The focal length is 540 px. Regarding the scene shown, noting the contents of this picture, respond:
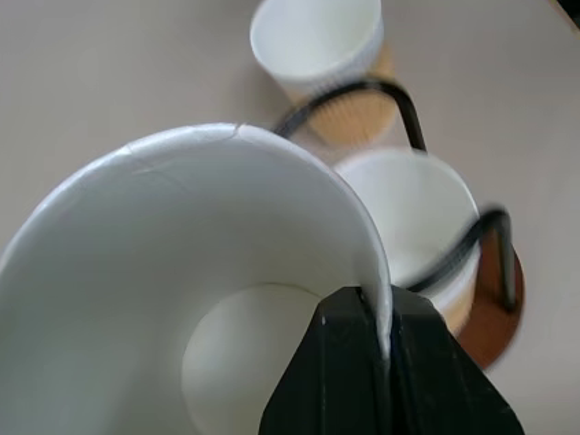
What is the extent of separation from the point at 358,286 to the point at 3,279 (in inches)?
2.13

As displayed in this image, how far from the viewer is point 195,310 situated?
0.15 meters

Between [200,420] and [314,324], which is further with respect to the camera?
[200,420]

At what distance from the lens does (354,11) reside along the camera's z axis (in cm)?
29.1

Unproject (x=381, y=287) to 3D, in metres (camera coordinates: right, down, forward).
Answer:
(0.013, 0.010, 0.076)

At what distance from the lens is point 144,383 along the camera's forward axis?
13.1 centimetres

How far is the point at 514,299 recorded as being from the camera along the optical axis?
0.25 metres

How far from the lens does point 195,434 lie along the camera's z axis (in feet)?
0.45

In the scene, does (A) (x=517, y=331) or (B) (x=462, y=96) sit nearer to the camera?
(A) (x=517, y=331)

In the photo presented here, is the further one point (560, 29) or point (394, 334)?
point (560, 29)

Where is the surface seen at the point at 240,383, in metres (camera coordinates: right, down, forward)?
(-0.013, 0.045, 0.143)

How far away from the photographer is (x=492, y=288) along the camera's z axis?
0.860 feet

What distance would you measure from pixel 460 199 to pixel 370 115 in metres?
0.13

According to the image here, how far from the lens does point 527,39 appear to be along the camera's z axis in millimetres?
327

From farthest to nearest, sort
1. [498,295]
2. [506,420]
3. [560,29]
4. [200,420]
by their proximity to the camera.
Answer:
[560,29]
[498,295]
[200,420]
[506,420]

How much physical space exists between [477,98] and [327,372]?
0.959 ft

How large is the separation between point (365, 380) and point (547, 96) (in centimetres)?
29.3

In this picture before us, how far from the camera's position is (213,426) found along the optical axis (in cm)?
13.9

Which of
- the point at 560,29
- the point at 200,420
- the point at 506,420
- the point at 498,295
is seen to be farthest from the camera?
the point at 560,29

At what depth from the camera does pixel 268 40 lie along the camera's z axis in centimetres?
29.6

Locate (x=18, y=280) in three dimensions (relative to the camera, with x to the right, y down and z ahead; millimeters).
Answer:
(-42, 10, 84)
